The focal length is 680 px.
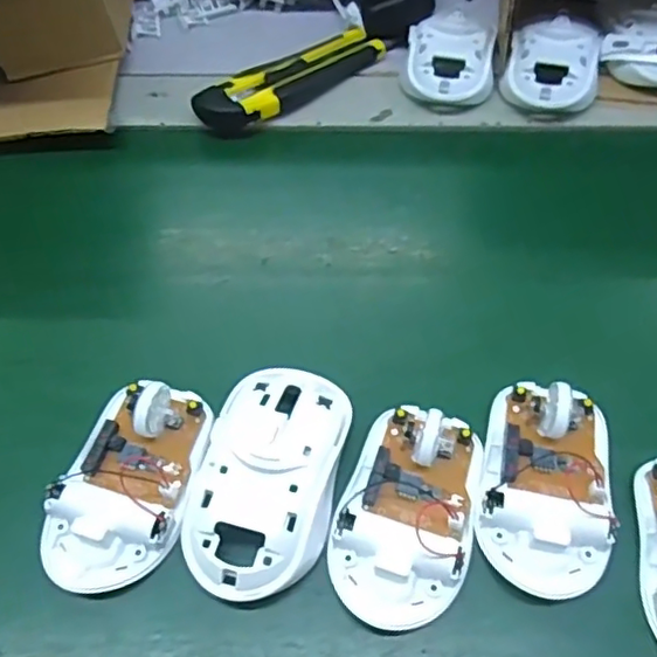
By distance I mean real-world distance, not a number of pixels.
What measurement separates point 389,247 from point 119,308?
153 millimetres

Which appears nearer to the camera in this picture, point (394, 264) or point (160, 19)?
point (394, 264)

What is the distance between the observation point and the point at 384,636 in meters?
0.28

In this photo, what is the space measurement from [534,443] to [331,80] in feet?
0.91

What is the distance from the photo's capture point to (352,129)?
1.443 ft

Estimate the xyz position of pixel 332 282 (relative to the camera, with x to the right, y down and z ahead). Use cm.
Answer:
(0.2, -2.5, 37.3)

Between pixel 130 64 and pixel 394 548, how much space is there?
14.68 inches

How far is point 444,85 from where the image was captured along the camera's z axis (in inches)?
16.99

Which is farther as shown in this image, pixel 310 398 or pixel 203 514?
pixel 310 398

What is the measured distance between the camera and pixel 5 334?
357 millimetres

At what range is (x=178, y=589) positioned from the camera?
0.937 ft

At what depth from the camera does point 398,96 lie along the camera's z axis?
1.483 feet

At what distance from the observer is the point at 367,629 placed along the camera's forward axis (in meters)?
0.28

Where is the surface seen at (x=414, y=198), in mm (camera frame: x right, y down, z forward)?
(53, -81, 421)

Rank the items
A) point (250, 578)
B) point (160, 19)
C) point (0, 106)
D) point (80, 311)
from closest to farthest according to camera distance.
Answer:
point (250, 578) < point (80, 311) < point (0, 106) < point (160, 19)

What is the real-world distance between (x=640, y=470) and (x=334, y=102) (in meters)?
0.29

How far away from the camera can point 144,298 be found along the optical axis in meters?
0.37

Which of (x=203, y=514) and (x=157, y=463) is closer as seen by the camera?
(x=203, y=514)

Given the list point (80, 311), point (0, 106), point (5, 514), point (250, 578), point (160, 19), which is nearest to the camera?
point (250, 578)

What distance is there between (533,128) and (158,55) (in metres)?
0.26

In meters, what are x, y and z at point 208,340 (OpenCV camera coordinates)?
(-0.062, 0.006, 0.351)

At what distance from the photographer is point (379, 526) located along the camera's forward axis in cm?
28.4

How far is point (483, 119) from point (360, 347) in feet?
0.63
